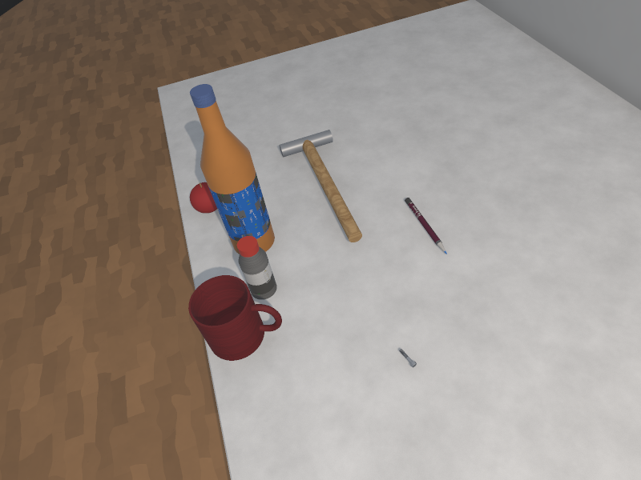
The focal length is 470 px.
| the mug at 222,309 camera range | 72 centimeters. |
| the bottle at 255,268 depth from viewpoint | 69 centimeters. |
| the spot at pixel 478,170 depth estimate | 88 centimeters. |
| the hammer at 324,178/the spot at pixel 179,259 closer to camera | The hammer at 324,178. |
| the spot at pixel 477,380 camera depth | 62 centimeters. |
